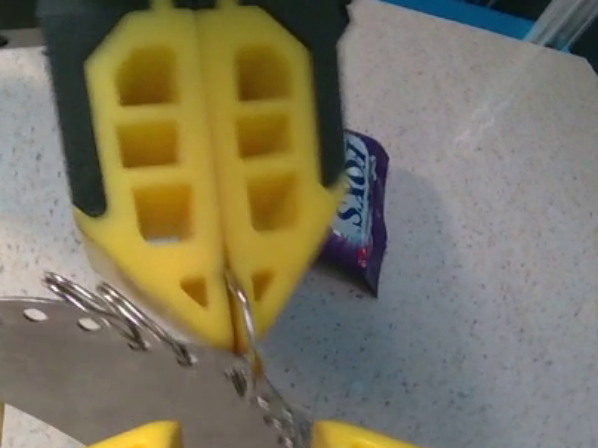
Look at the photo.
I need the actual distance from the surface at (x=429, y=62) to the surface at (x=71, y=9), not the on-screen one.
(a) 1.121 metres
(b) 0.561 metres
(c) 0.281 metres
b
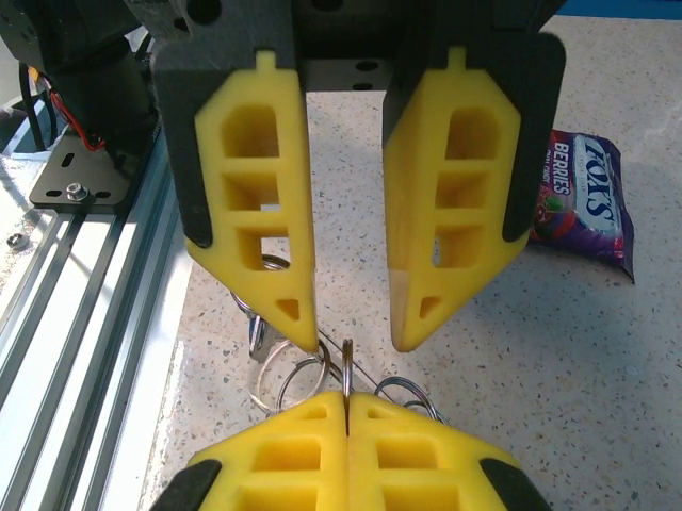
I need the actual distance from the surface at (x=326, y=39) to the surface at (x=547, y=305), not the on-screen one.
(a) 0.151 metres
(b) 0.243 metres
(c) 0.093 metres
b
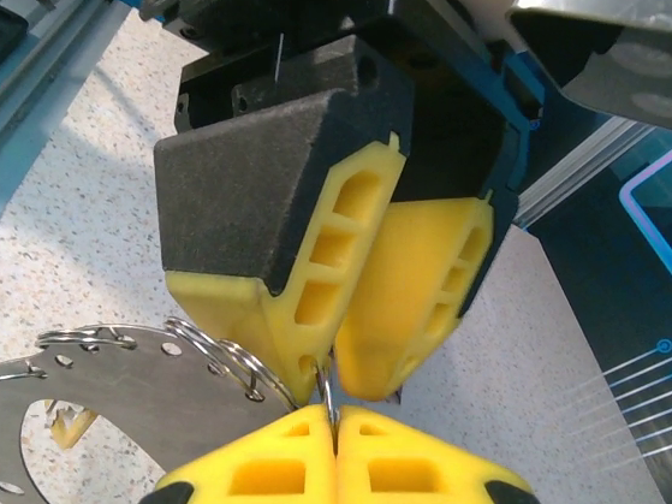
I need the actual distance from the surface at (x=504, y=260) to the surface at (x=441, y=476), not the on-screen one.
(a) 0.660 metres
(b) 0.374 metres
a
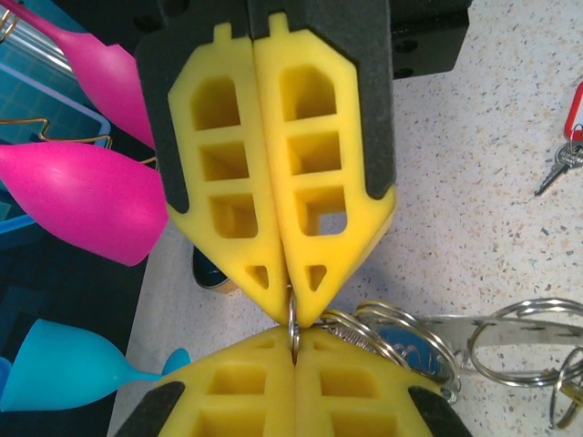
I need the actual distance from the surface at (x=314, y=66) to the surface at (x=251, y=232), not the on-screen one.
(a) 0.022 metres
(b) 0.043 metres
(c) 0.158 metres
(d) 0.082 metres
b
